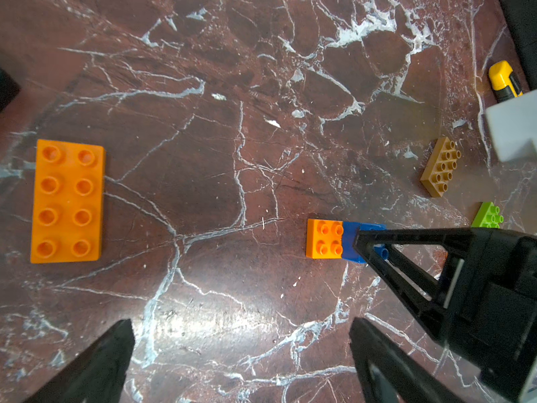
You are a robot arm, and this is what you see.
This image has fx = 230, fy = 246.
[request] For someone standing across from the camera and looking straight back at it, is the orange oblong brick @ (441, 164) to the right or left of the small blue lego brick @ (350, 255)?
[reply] left
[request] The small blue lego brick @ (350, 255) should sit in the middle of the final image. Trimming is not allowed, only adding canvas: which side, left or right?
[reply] right
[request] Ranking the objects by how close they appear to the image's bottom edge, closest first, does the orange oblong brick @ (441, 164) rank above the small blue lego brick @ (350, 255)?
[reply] no
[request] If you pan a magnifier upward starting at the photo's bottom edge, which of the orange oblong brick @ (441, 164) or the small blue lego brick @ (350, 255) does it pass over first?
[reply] the small blue lego brick
